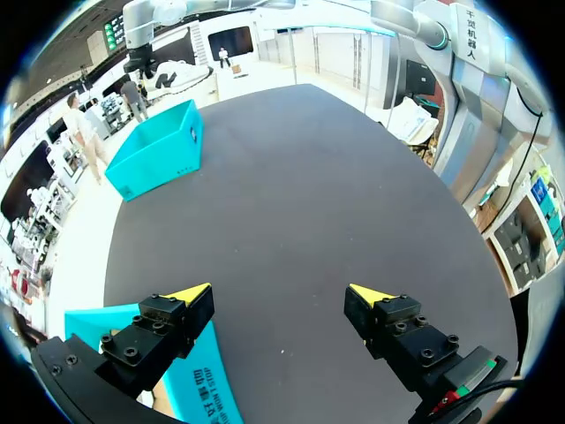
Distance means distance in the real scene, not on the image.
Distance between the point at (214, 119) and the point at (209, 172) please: Approximately 15.7 in.
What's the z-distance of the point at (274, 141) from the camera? Approximately 21.0 in.
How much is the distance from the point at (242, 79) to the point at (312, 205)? Approximately 211.5 in.
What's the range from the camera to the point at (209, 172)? Approximately 19.0 in.
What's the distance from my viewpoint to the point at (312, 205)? Approximately 14.9 in.
